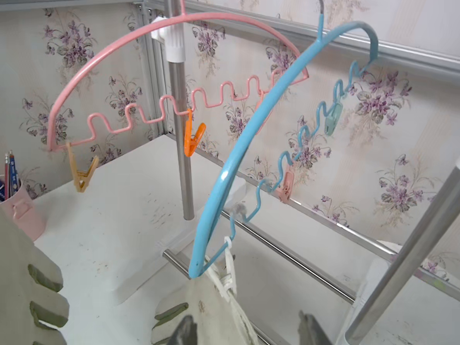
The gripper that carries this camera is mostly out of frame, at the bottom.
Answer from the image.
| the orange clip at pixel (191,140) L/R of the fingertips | left |
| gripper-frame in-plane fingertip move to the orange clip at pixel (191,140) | 9.2 centimetres to the left, then 5.2 centimetres down |
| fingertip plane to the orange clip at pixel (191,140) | 35.7 centimetres |
